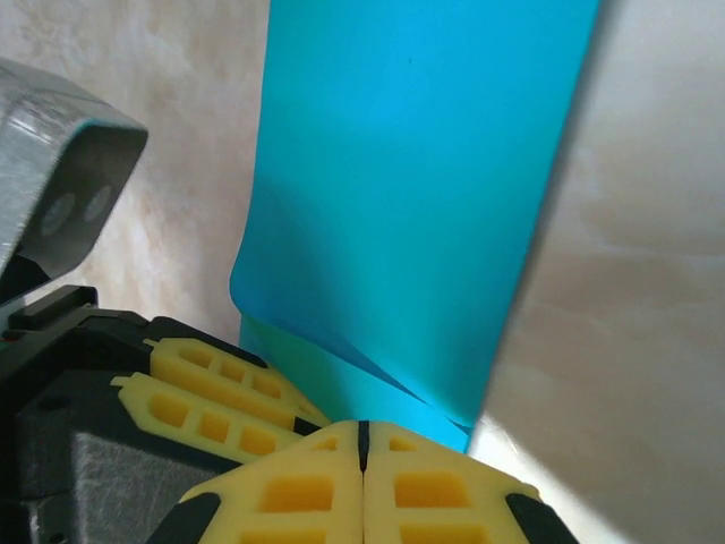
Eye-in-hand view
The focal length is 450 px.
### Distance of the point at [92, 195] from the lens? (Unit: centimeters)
~10.9 cm

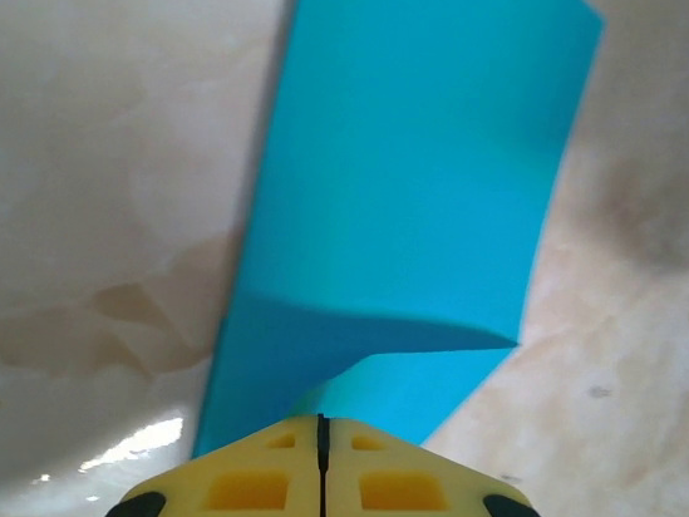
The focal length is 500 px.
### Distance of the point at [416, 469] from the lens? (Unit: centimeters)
~7.2 cm

